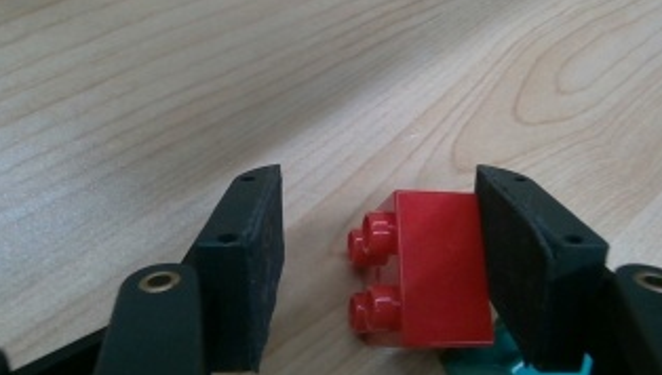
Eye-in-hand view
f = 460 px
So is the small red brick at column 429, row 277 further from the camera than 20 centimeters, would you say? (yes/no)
No

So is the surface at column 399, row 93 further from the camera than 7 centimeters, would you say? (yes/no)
Yes

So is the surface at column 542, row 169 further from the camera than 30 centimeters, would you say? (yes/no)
No

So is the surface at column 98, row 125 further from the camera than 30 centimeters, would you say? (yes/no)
No

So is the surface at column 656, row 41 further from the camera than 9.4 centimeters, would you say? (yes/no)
Yes

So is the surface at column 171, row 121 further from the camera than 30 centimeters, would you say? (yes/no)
No

